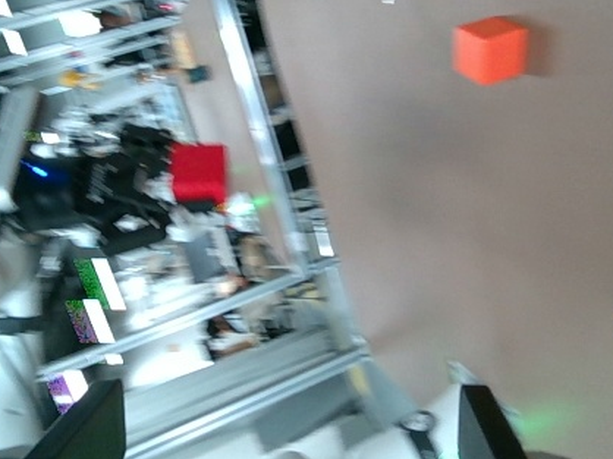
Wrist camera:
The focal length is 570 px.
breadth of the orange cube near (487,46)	7.0 centimetres.
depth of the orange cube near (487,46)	54.0 centimetres.
